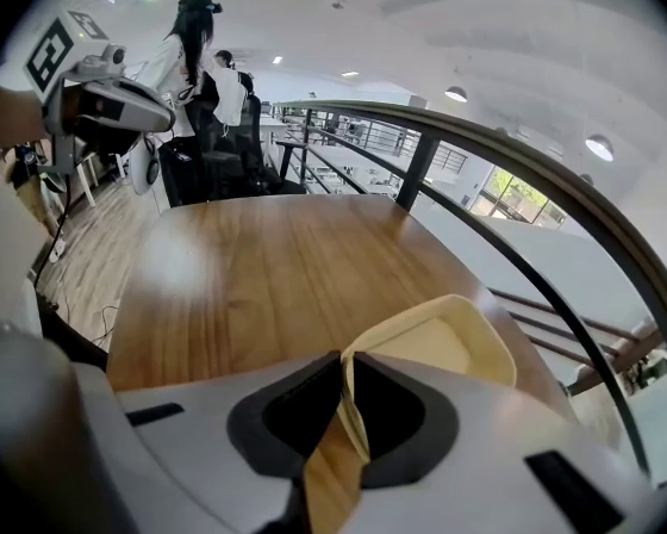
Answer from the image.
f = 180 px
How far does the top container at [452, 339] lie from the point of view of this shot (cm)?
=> That's 16.5 cm.
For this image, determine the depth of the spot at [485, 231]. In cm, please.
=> The spot at [485, 231] sits about 38.3 cm away.
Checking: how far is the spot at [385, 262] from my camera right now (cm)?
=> I'd say 30.3 cm.
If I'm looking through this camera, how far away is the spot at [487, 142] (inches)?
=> It's about 11.2 in away.
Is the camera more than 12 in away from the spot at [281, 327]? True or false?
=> False
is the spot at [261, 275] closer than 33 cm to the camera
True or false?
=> True
